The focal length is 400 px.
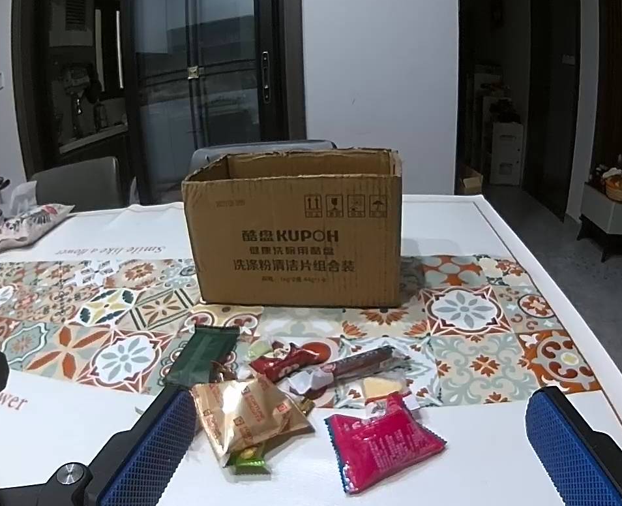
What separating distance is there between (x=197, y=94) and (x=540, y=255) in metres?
2.019

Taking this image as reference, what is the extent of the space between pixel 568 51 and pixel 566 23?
0.748 feet

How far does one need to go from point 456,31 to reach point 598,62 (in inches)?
52.60

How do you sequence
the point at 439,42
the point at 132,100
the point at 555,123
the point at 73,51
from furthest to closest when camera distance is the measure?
1. the point at 555,123
2. the point at 73,51
3. the point at 132,100
4. the point at 439,42

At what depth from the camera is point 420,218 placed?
0.688 metres

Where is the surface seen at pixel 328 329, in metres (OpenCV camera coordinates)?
(0.017, 0.079, 0.412)

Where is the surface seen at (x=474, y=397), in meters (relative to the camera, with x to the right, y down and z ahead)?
(0.134, 0.121, 0.301)

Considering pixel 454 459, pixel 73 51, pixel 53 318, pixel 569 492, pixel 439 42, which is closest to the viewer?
pixel 569 492

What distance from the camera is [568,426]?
77 mm

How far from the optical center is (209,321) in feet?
1.448

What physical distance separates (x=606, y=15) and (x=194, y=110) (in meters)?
2.389

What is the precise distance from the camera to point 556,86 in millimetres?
2483

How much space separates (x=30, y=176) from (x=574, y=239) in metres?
3.286

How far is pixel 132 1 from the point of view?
1.459 metres

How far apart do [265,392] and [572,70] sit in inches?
118.08

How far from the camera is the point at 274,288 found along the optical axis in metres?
0.444

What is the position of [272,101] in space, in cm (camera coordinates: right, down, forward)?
(-17.1, -62.1, 157.5)

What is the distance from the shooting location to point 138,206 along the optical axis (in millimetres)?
896

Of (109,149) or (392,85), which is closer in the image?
(392,85)

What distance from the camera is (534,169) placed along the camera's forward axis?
10.011 feet

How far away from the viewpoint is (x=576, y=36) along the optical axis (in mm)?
2021

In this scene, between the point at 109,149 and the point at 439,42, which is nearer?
the point at 439,42

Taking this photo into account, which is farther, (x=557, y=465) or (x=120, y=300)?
(x=120, y=300)
